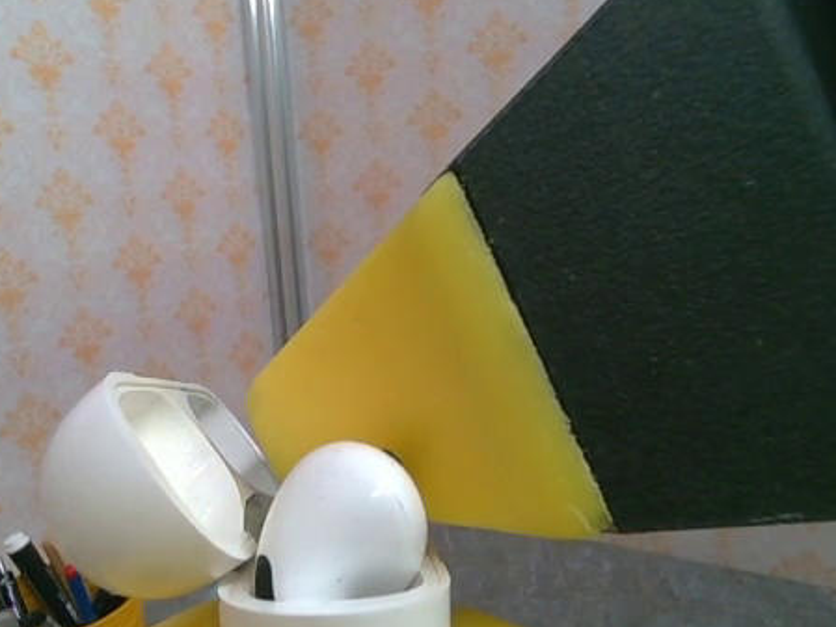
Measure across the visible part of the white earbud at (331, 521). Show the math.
Actual span: about 1.5 cm
Opposite edges: (267, 521), (427, 521)
Span in the image = 427 - 267 = 160 px
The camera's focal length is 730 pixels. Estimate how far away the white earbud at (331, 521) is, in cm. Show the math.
Distance from the camera = focal length * actual span / span in the image = 730 * 1.5 / 160 = 6.8 cm
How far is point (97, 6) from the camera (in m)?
0.66
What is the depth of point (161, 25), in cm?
72.2
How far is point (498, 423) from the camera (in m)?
0.07
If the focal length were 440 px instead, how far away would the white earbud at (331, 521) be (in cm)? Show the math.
Distance from the camera = focal length * actual span / span in the image = 440 * 1.5 / 160 = 4.1 cm
